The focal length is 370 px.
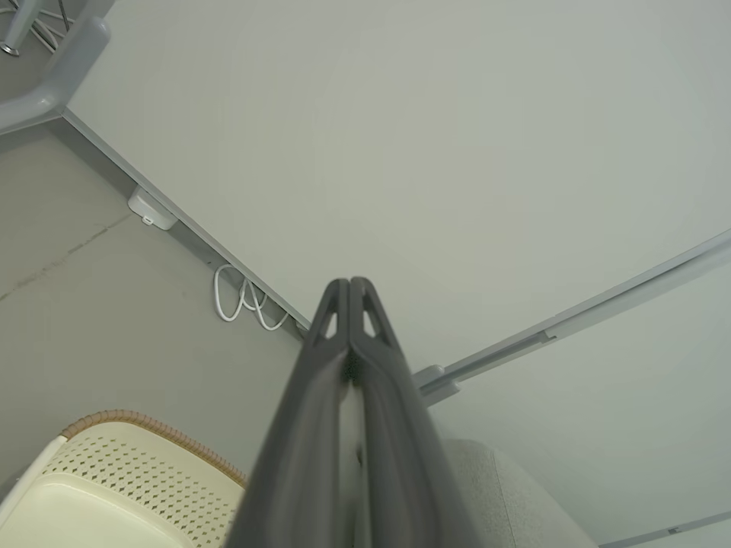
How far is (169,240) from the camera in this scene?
30.34 inches

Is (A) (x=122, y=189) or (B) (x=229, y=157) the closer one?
(B) (x=229, y=157)

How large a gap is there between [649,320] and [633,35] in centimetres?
60.2

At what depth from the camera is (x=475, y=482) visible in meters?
0.616

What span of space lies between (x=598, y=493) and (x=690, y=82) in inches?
49.74

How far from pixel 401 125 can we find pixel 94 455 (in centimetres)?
63.0

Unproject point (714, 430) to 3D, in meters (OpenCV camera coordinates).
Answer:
(0.983, 0.442, 1.029)

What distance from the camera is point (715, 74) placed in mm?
557

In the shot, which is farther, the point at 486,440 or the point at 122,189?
the point at 486,440

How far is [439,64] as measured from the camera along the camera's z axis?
0.572 m

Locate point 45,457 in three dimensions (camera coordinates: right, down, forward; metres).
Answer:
(-0.261, 0.150, 0.293)

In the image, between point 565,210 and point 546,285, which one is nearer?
point 565,210

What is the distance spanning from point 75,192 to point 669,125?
103.6 cm

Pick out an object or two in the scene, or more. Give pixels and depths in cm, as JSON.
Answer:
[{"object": "basket", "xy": [123, 471], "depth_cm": 44.3}]

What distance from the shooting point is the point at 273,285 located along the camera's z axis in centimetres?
82.5

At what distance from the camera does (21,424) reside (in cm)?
42.9

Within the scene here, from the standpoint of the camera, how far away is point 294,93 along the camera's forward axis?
0.604 m

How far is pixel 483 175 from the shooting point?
0.670m
